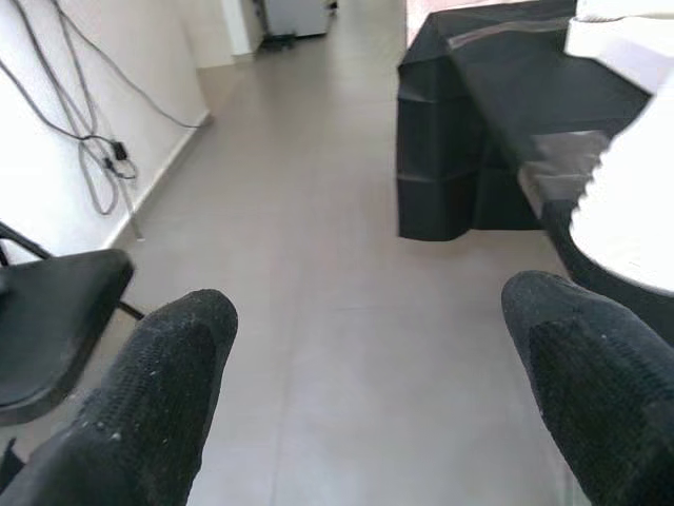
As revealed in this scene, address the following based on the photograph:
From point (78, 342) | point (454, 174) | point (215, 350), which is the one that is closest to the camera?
point (215, 350)

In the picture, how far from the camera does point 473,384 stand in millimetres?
871

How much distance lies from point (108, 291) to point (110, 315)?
46mm

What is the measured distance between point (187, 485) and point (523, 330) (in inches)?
2.74

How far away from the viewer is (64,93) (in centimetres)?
113.7

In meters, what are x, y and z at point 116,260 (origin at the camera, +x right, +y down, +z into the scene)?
(-0.445, 0.014, 0.844)

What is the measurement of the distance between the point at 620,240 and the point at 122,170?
1.462 m

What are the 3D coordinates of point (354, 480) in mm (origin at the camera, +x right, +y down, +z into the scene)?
(25, 412, 779)

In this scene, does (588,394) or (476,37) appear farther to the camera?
(476,37)

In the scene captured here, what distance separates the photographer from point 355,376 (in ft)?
3.005

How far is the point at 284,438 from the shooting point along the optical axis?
2.769 ft

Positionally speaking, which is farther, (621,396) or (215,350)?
(215,350)

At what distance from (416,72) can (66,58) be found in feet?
3.154

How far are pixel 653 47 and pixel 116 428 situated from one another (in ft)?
1.598

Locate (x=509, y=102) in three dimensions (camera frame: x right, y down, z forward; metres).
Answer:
(0.159, -0.143, 0.402)

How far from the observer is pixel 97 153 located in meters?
1.260

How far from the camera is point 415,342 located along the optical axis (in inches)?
37.88

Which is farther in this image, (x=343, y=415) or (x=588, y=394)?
(x=343, y=415)

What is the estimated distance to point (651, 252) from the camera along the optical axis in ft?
0.704

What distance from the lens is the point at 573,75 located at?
43.7 centimetres

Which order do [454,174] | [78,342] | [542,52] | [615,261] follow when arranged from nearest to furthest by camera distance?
[615,261] → [542,52] → [78,342] → [454,174]

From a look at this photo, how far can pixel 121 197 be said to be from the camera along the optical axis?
4.522ft
